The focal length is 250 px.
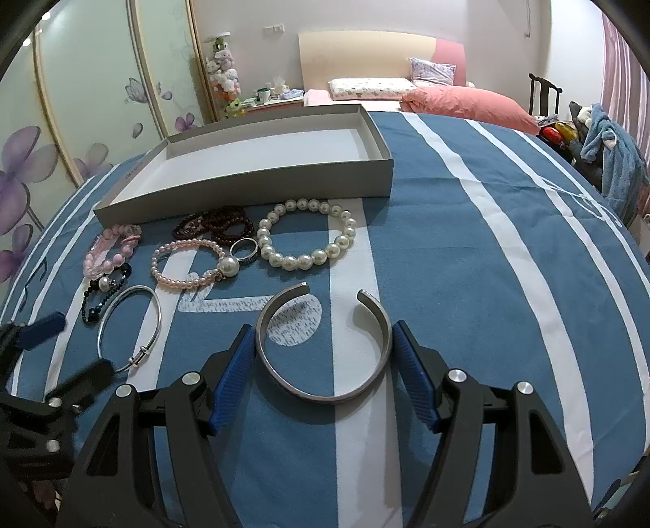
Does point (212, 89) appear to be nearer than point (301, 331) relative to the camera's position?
No

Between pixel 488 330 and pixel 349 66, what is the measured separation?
7.264ft

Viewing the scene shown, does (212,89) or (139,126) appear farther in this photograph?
(212,89)

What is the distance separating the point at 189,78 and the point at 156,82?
49.8 centimetres

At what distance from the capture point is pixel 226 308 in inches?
5.57

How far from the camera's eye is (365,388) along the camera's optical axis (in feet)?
0.339

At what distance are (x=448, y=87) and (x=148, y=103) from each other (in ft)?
5.715

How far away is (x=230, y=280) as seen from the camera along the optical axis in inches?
6.11

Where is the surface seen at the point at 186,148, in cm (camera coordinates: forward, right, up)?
(32.9, -22.3, 18.6)

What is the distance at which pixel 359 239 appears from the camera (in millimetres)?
169

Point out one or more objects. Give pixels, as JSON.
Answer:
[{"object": "black beaded bracelet", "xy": [100, 301]}, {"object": "pink bead bracelet", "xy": [110, 252]}, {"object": "open-ended dark metal cuff bracelet", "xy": [325, 390]}, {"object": "large white pearl bracelet", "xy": [307, 234]}, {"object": "silver ring", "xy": [245, 251]}]

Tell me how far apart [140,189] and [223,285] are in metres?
0.254

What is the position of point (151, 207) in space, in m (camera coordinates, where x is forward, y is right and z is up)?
(0.195, -0.166, 0.054)

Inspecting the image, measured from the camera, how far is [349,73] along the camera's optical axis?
1.628 metres

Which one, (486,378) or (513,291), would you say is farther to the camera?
(513,291)

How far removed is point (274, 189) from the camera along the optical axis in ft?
0.617

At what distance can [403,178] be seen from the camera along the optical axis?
0.218 metres

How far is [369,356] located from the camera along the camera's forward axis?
116 millimetres
